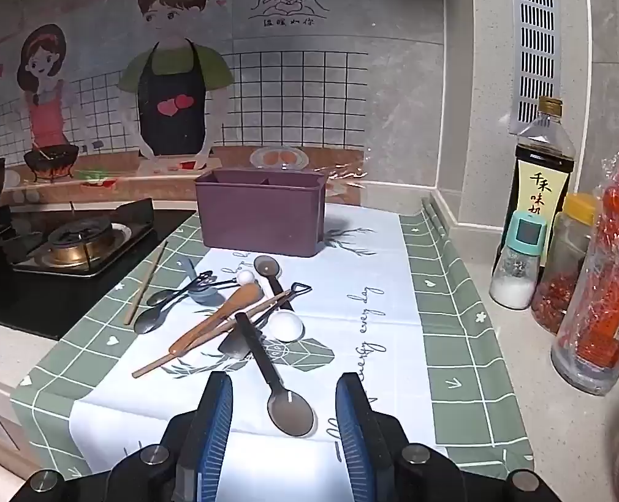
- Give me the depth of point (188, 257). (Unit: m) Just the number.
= 0.543
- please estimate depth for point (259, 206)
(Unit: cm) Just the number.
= 52.7
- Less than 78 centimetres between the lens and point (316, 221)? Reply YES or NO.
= YES.
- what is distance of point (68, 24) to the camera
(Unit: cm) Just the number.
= 65.3
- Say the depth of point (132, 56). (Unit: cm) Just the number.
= 68.2
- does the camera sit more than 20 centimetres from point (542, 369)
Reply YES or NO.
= YES.
